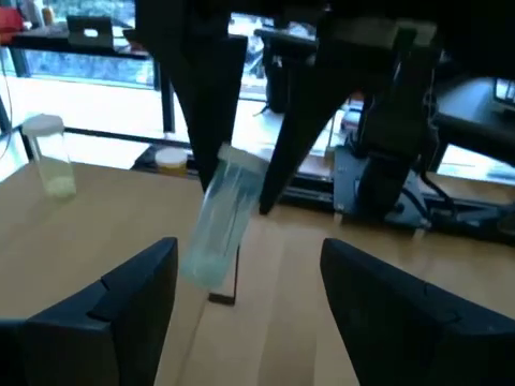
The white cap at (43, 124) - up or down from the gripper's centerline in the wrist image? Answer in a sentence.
To point right at the white cap at (43, 124), the image-frame shift for the gripper is up.
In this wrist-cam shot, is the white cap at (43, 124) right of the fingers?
no
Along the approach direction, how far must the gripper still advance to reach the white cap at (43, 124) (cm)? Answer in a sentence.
The gripper's remaining advance to be level with the white cap at (43, 124) is 14.5 cm.
